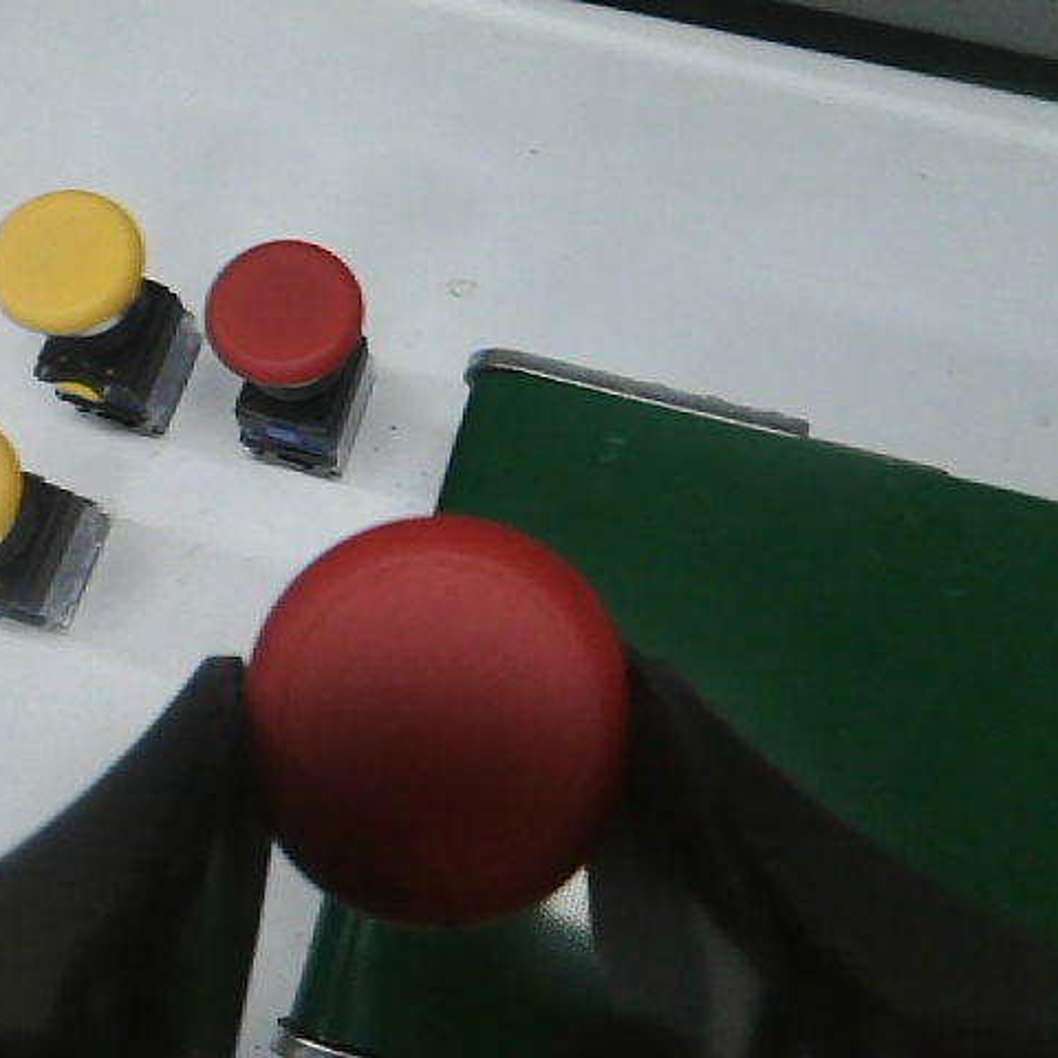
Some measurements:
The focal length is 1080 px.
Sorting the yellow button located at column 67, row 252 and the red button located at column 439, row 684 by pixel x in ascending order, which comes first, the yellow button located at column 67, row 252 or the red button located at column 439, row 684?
The yellow button.
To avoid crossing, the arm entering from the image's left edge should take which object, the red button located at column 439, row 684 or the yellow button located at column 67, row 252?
The yellow button.
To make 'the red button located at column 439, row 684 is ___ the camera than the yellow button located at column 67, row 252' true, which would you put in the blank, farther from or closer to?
Closer to.
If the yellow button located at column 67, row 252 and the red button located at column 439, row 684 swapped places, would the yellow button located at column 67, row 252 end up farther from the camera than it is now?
No.
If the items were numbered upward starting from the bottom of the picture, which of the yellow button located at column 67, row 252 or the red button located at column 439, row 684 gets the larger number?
The yellow button.
